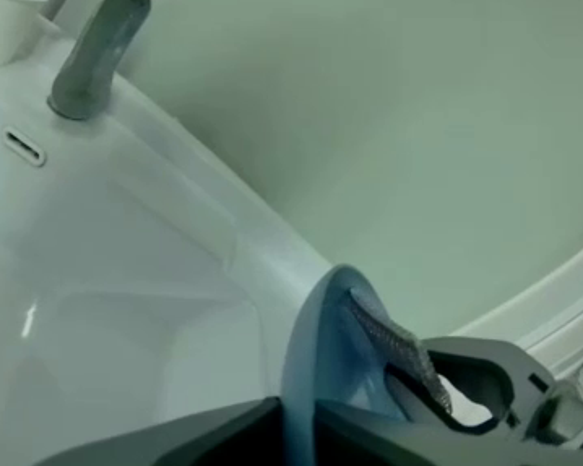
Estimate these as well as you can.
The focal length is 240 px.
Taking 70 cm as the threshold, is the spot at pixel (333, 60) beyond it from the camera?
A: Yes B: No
B

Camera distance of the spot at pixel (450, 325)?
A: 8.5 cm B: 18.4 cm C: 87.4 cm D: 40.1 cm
C

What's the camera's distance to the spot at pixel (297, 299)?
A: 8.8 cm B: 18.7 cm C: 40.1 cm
C

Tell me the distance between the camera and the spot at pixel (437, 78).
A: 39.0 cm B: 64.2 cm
A

